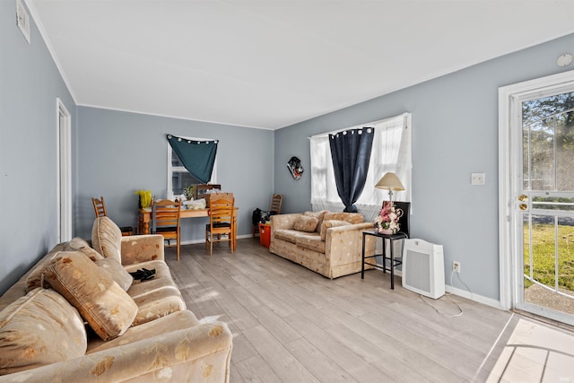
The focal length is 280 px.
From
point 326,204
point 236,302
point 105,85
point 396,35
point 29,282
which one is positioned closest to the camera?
point 29,282

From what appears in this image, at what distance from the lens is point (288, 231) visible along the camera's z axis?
15.1 feet

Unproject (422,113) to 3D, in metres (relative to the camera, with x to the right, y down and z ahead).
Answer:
(1.70, -0.98, 3.49)

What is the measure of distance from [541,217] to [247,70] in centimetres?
334

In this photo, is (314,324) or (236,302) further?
(236,302)

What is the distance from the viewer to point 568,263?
253cm

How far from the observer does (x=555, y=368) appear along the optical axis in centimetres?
187

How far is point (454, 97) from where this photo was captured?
3160mm

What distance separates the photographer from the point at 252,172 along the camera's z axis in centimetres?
640

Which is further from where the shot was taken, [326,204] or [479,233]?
[326,204]

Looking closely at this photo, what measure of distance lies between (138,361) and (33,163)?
1930 millimetres

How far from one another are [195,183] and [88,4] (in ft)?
12.9

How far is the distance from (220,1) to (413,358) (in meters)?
2.90

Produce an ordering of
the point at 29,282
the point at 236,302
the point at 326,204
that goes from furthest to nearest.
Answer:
the point at 326,204, the point at 236,302, the point at 29,282

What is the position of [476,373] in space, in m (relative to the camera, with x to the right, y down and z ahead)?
(1.24, 1.19, 1.83)

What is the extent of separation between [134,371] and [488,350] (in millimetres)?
2373

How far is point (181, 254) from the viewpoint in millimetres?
4898

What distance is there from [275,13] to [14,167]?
2047 mm

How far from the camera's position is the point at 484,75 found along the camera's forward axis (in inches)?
114

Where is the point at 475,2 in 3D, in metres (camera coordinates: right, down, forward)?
(1.37, -1.38, 2.03)

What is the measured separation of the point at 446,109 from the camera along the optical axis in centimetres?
324

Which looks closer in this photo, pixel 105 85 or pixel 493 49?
pixel 493 49

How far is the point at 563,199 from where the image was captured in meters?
2.49
